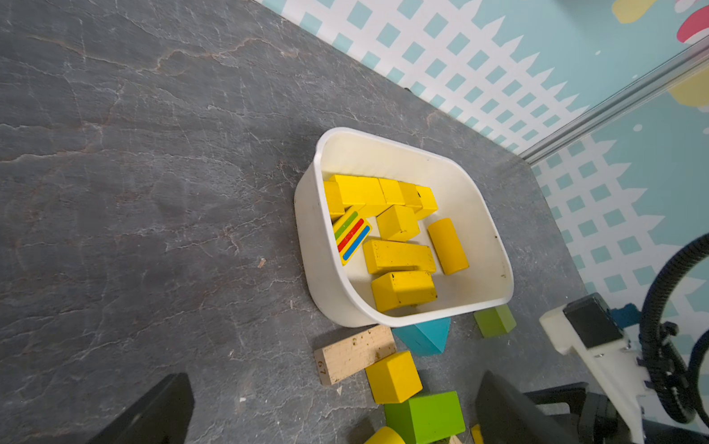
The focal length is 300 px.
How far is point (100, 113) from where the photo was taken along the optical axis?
20.4 centimetres

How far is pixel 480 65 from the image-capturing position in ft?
1.914

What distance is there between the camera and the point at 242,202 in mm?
247

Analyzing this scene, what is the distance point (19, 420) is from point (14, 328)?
4.1 centimetres

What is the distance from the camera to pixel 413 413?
231 mm

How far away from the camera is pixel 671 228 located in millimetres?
624

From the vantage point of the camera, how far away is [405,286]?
0.283m

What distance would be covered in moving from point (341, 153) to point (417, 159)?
10.0cm

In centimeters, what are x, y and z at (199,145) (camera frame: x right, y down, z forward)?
(-13.2, -6.0, 24.4)

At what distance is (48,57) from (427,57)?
1.706 ft

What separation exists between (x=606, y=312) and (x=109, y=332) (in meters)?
0.345

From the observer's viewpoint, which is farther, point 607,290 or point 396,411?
point 607,290

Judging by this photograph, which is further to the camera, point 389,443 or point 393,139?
point 393,139

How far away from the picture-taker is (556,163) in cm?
80.2

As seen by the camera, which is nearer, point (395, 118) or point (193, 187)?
point (193, 187)

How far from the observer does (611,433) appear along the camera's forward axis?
9.48 inches

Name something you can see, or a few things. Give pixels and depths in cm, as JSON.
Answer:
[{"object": "striped block", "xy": [350, 236], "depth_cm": 26.6}]

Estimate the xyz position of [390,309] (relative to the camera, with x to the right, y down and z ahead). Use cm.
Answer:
(3.2, 7.5, 28.1)
